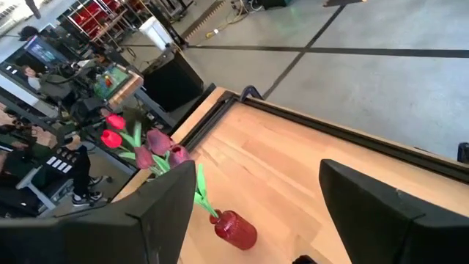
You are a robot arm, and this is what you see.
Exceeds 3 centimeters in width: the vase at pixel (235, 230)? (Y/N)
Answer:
Y
